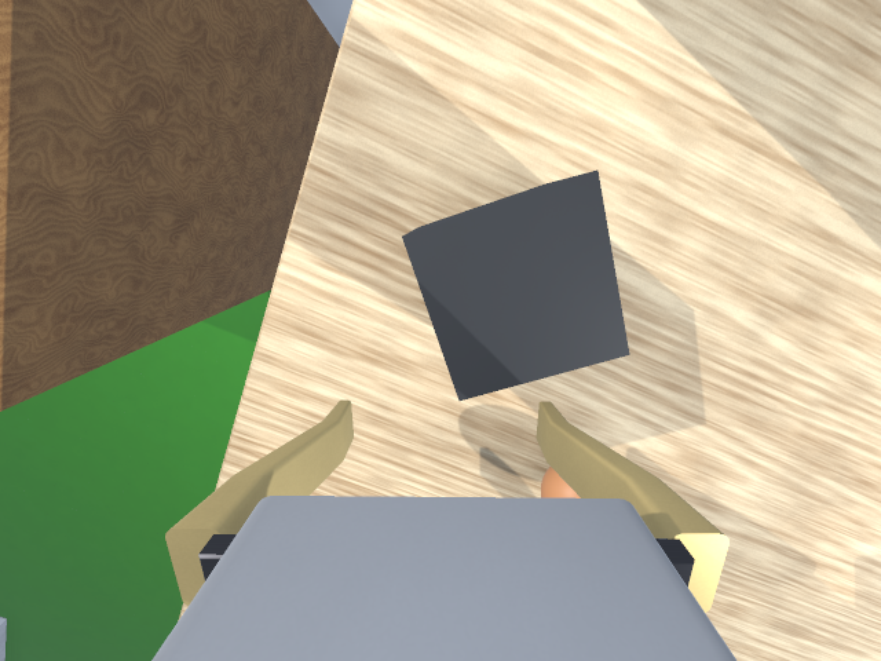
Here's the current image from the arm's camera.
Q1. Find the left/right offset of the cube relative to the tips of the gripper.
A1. For the fingers to line up with the cube, the hand should shift 1.0 inches right.

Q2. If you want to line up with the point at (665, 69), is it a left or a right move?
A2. Compared with the jaws, the point at (665, 69) is off to the right.

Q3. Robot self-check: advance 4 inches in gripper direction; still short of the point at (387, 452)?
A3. No.

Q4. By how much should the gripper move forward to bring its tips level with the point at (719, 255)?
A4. Along the gripper's pointing direction, the point at (719, 255) lies ahead of the fingertips by 2.1 inches.

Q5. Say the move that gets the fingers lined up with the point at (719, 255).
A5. The alignment correction needed for the point at (719, 255) in the gripper's own frame is 5.3 inches right and 2.4 inches up.

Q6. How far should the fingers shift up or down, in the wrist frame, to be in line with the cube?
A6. In the gripper frame, the vertical correction needed to align with the cube is 2.2 inches up.

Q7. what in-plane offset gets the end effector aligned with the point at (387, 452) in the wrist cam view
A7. Lining the jaws up with the point at (387, 452) requires a translation of 1.4 inches left and 2.3 inches down.

